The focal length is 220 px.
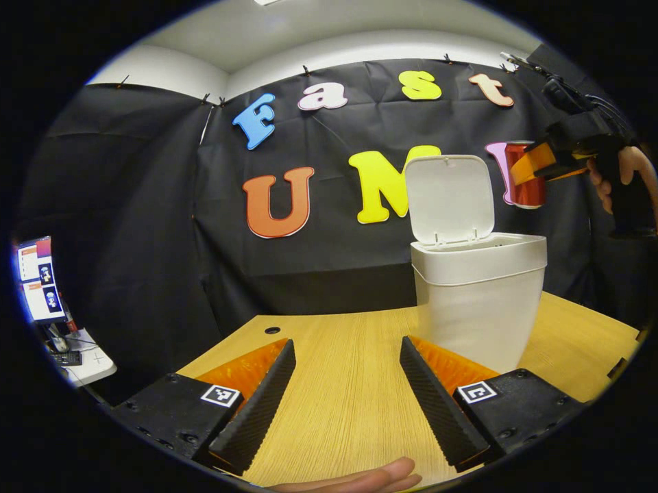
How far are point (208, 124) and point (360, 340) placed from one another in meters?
1.17

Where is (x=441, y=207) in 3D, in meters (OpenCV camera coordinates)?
(0.205, -0.085, 0.362)

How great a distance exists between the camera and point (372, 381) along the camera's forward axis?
0.31 m

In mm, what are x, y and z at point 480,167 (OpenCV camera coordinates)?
(285, -177, 322)

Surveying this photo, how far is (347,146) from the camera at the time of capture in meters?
0.71

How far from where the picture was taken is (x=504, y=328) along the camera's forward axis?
0.21 m

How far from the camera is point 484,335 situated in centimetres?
21.9

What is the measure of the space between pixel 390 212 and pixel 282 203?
0.37 meters

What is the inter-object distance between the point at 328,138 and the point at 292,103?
29.0 centimetres

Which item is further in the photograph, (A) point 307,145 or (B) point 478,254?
(A) point 307,145

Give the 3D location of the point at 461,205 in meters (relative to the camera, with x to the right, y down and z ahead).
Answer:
(0.245, -0.090, 0.349)

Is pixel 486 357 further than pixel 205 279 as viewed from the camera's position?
No

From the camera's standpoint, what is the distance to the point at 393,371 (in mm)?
334

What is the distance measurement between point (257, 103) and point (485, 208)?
3.316 ft

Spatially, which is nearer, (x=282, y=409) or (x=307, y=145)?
(x=282, y=409)

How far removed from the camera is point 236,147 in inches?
30.81

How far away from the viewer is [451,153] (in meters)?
0.63

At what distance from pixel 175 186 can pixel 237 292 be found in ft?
1.73

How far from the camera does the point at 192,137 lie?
0.71m

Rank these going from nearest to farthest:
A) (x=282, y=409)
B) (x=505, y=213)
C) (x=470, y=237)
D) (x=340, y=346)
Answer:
(x=282, y=409), (x=470, y=237), (x=340, y=346), (x=505, y=213)

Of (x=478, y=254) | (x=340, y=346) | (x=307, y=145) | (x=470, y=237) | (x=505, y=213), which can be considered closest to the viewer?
(x=478, y=254)

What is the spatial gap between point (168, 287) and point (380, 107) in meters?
1.08

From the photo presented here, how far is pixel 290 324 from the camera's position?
645 millimetres
